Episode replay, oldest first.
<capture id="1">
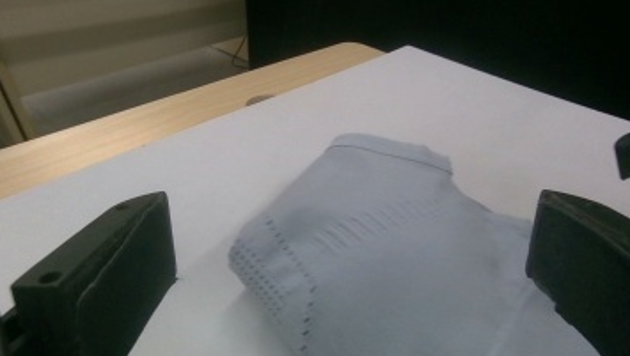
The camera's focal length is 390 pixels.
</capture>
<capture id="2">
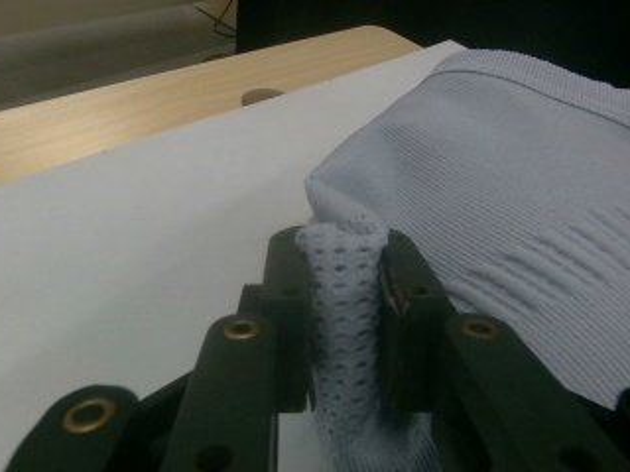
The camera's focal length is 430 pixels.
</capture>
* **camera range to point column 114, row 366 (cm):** 17
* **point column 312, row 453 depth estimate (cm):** 16
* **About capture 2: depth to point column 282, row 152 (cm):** 28
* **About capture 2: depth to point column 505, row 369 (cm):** 6
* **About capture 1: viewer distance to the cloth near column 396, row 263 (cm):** 17
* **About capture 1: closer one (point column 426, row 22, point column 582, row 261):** point column 582, row 261
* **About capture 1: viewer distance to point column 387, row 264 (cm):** 17
